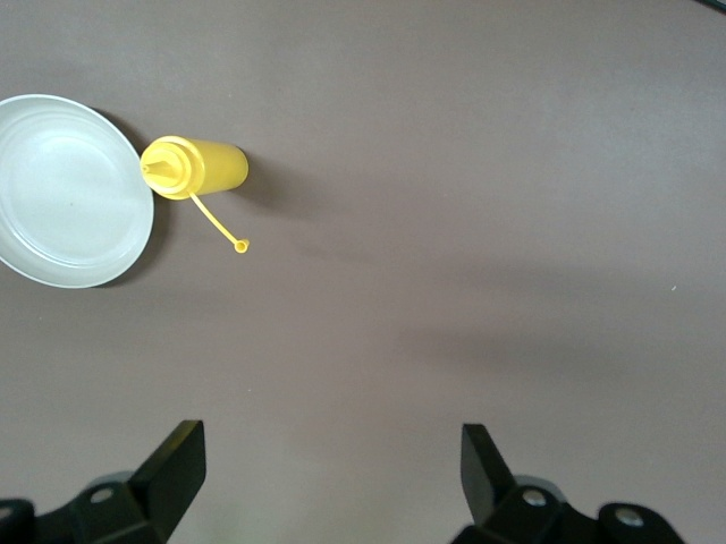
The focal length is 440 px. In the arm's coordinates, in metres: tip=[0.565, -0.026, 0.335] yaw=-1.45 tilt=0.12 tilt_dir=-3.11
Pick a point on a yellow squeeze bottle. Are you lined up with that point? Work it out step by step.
Yellow squeeze bottle: at (183, 169)
Where the gripper would land: (356, 258)
Offset right in the image ≈ -0.123 m
Offset up in the image ≈ 0.098 m
Image right, in the arm's axes = (cos(yaw), sin(yaw)) = (cos(-1.45), sin(-1.45)) = (0.121, -0.993)
Image up, in the arm's axes = (-sin(yaw), cos(yaw)) = (0.993, 0.121)
Move = offset right * image right + offset up * image up = -0.123 * (0.121, -0.993) + 0.098 * (0.993, 0.121) = (0.082, 0.134) m
New position = tip + move = (0.565, -0.026) + (0.082, 0.134) = (0.647, 0.108) m
Distance to move = sqrt(0.082^2 + 0.134^2) = 0.157 m
Lined up (within 0.02 m)? 0.157 >= 0.02, so no
